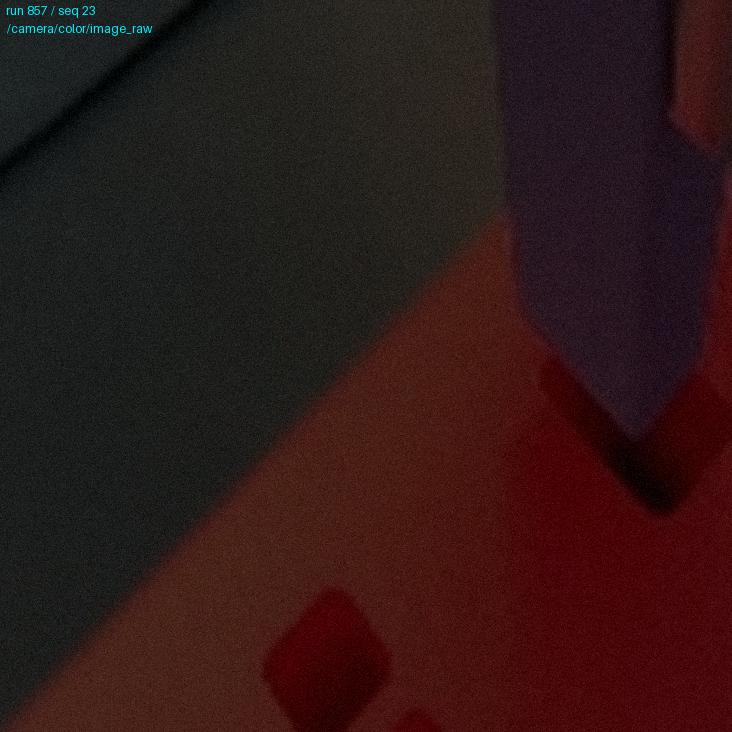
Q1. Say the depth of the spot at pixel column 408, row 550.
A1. 215mm

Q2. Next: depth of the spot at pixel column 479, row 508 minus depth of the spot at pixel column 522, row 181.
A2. 38mm

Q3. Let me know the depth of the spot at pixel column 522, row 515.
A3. 212mm

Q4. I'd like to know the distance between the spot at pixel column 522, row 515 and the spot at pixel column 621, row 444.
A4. 52mm

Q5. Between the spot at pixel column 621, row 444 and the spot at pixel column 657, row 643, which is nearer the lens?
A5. the spot at pixel column 657, row 643

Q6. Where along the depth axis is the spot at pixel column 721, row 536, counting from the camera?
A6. 202mm

